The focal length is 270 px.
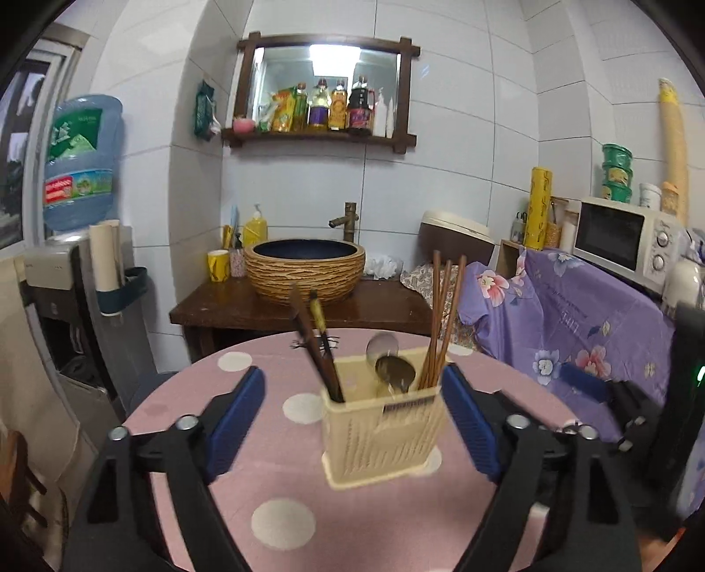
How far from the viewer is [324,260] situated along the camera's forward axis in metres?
0.697

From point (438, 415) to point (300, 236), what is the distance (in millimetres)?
956

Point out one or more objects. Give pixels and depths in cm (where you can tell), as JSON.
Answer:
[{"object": "round pink dotted table", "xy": [282, 475], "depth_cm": 27.5}, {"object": "cream plastic utensil holder", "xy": [382, 429], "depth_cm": 23.2}, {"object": "woven basin", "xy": [304, 271], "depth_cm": 68.6}, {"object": "purple flowered cloth", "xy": [573, 317], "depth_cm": 67.9}, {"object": "water dispenser", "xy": [79, 247]}]

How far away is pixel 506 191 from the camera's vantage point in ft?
3.512

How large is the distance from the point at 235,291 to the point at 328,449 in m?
0.723

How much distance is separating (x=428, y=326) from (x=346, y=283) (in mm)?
260

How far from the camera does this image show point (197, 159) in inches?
28.58

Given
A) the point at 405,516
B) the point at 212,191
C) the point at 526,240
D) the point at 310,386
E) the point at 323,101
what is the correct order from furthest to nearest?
the point at 526,240 > the point at 212,191 > the point at 323,101 > the point at 310,386 > the point at 405,516

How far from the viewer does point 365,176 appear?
40.01 inches

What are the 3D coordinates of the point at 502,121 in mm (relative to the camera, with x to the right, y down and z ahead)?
(712, -829, 938)

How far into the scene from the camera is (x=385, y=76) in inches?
33.66

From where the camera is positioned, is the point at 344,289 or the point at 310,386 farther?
the point at 344,289

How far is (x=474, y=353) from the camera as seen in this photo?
577 mm

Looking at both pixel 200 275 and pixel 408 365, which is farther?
pixel 200 275

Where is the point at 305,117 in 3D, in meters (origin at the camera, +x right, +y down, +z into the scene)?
(-0.180, -0.670, 0.847)

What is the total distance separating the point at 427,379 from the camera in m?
0.299

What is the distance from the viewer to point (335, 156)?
3.201 ft

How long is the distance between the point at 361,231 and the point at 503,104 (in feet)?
3.195
